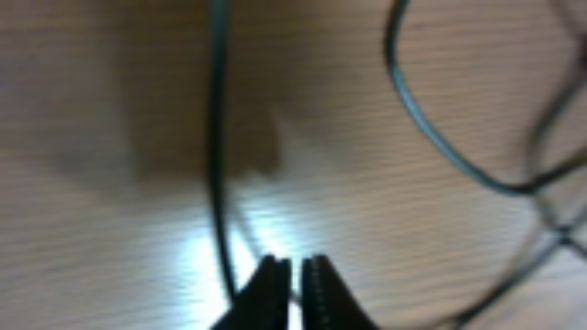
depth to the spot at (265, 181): 128mm
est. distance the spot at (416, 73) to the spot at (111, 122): 129mm
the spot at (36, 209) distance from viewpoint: 109mm
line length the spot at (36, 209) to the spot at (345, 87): 129mm
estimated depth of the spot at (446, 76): 139mm
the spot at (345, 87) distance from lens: 128mm
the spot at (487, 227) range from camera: 165mm
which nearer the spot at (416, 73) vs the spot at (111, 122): the spot at (111, 122)
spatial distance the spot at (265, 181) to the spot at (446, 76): 97mm
